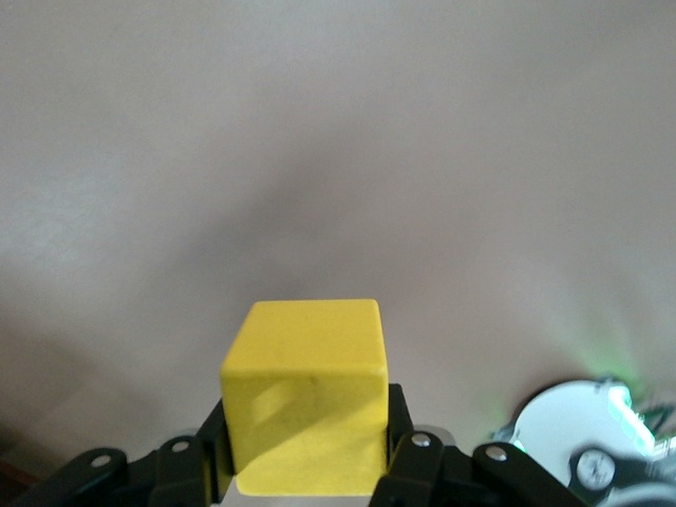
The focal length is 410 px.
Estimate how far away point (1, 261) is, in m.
0.417
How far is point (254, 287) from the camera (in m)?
0.450
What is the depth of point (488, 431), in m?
0.577
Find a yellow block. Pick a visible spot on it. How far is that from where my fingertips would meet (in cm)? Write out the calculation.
Where the fingertips would meet: at (313, 404), depth: about 16.4 cm
Yellow block: at (303, 370), depth: about 11.4 cm
Forward = object depth - fingertip depth = 11.4 - 16.4 = -5.0 cm
Right of the fingertips: about 0.0 cm
Down from the fingertips: about -2.8 cm
Straight-line distance = sqrt(forward^2 + right^2 + down^2) = sqrt((-5.0)^2 + 0.0^2 + (-2.8)^2) = 5.7 cm
